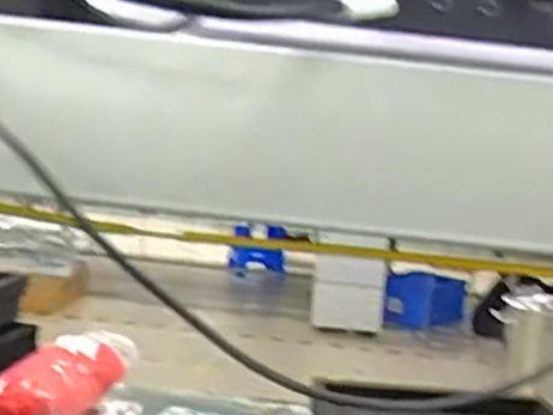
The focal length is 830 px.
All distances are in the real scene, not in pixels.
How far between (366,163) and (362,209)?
1.4 centimetres

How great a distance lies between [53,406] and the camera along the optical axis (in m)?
1.029

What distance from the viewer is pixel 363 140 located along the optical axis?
0.786 ft

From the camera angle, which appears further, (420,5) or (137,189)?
(420,5)

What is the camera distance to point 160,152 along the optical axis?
0.772ft

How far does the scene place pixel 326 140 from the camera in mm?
238

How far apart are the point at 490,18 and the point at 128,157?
15.0 centimetres

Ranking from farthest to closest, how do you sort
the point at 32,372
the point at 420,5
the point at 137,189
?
the point at 32,372 → the point at 420,5 → the point at 137,189

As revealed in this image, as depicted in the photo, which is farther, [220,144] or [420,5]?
[420,5]

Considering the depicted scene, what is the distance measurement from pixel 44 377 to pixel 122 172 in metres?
0.893

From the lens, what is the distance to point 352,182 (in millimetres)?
240

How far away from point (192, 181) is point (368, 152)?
0.051 metres

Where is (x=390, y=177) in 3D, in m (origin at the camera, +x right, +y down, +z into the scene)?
(0.033, -0.009, 0.240)

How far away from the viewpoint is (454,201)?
0.787 ft

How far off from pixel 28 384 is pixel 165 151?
903 millimetres

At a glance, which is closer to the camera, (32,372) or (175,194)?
(175,194)

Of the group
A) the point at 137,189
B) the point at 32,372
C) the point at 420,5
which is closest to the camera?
the point at 137,189

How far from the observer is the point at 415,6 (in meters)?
0.310

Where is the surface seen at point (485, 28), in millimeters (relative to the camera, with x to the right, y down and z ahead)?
(78, -67, 305)

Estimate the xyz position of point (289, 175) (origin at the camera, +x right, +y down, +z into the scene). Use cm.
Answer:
(0.4, -0.9, 23.8)

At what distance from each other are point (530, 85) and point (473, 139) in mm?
22

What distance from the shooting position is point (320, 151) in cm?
23.8

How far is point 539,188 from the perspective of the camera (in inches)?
9.34
